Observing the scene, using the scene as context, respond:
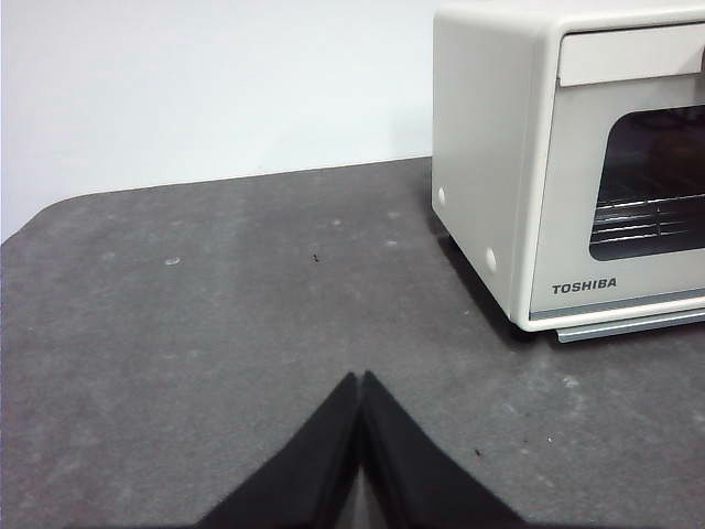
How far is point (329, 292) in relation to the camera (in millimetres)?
428

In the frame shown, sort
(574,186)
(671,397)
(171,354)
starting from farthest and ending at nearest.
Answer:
(171,354) > (671,397) > (574,186)

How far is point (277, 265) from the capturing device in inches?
18.92

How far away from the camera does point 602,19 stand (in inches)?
9.20

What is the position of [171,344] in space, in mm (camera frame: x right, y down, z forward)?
(-143, 60, 379)

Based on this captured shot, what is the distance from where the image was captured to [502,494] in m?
0.250

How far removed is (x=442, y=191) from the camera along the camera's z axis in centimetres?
44.9

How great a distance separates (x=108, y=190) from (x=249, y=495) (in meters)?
0.736

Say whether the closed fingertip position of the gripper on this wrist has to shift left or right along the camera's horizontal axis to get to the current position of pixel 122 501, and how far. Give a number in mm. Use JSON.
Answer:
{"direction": "left", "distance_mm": 125}

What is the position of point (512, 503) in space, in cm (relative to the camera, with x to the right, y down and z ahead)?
(7.4, 11.6, 24.5)

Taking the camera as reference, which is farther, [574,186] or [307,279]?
[307,279]

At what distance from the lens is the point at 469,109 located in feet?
1.149

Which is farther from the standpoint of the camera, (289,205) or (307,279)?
(289,205)

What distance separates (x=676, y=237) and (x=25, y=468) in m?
0.410

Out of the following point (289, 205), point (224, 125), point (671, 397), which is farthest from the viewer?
point (224, 125)

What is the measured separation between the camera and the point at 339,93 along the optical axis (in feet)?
2.277

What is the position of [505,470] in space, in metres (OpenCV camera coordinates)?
(0.075, 0.107, 0.261)

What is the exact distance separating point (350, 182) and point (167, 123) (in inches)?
10.26

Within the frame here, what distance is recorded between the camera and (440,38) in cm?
39.7

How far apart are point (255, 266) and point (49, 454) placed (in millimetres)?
233

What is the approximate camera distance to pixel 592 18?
0.766ft

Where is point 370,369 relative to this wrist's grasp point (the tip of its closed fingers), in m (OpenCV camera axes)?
(0.006, 0.041, 0.215)

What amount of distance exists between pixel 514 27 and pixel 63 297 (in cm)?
42.7

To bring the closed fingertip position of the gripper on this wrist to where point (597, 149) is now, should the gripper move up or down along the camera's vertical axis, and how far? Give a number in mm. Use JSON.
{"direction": "up", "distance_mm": 91}

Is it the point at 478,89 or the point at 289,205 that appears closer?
the point at 478,89

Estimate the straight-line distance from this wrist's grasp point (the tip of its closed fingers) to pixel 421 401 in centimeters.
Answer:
19.6

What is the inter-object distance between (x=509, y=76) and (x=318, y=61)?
0.448 meters
